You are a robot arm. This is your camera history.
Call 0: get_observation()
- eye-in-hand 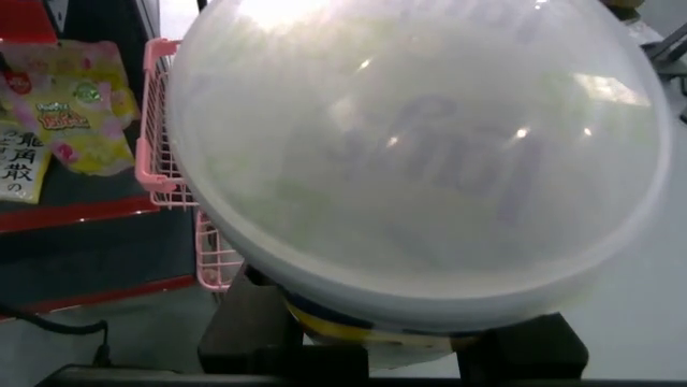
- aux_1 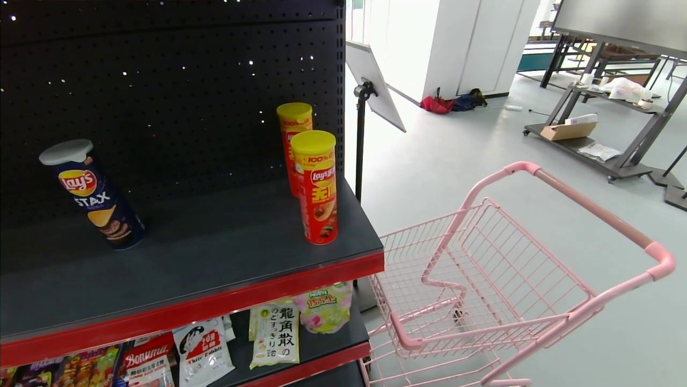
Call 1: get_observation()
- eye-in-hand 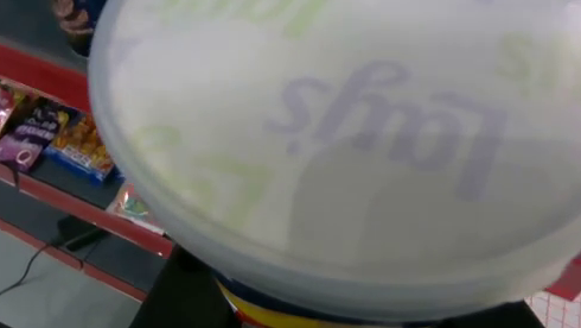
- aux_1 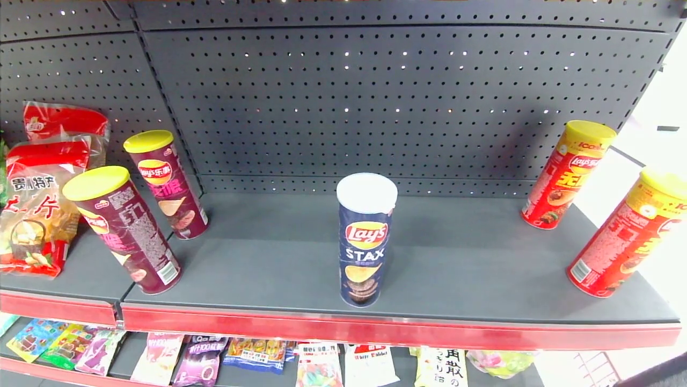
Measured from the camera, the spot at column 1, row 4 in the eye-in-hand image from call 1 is 0.44 m away.
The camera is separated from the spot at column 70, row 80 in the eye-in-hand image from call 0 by 0.58 m.
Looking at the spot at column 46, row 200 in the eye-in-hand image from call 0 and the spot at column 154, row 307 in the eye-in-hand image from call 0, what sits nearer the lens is the spot at column 46, row 200 in the eye-in-hand image from call 0.
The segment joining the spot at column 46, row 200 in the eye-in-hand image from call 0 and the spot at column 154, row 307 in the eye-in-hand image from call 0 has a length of 0.51 m.
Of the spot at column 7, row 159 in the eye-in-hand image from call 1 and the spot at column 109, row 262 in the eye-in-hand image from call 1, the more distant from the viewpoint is the spot at column 109, row 262 in the eye-in-hand image from call 1.
